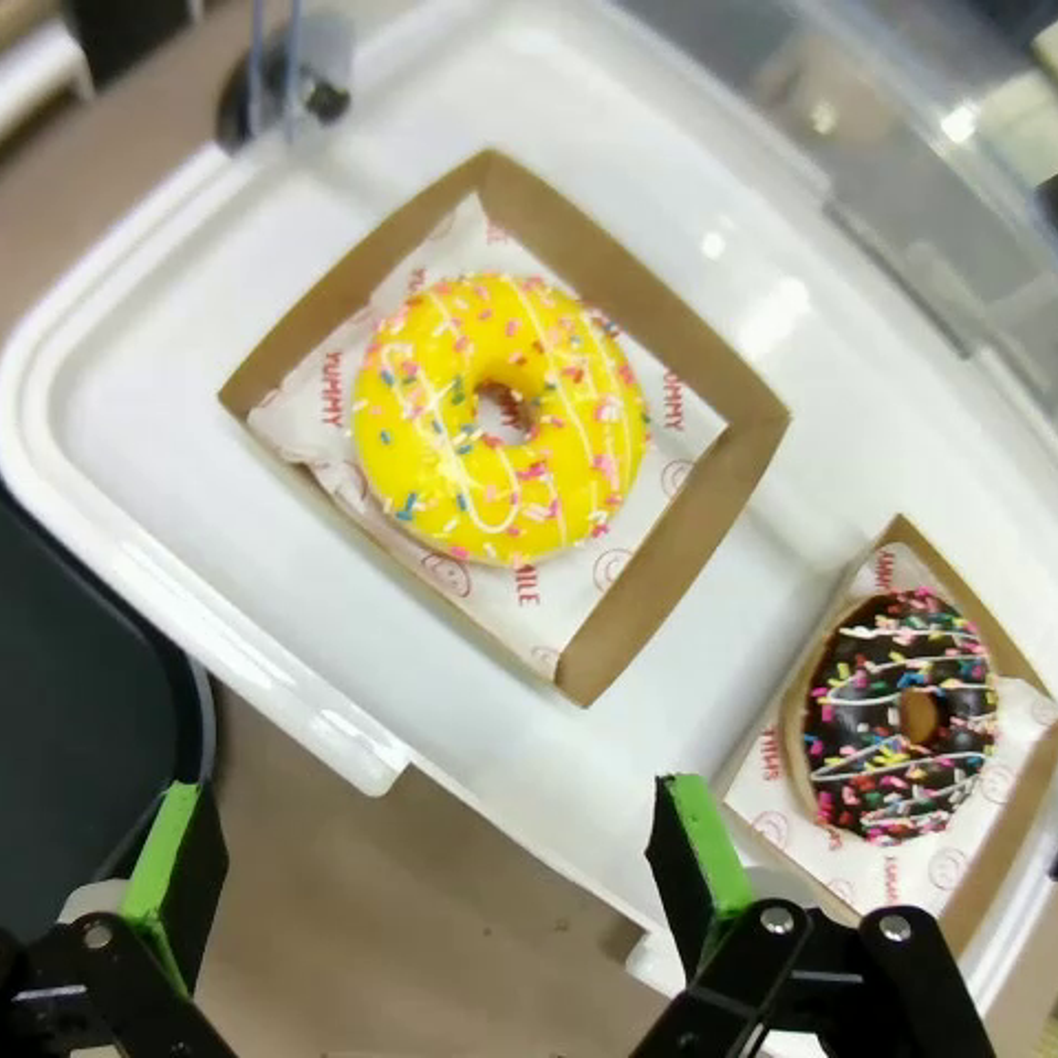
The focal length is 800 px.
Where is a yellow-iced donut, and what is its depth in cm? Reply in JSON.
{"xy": [494, 501], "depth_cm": 22.6}
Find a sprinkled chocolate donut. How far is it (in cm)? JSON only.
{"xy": [895, 748], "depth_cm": 24.2}
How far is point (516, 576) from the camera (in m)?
0.256
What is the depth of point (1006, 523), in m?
0.321
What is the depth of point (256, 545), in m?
0.239
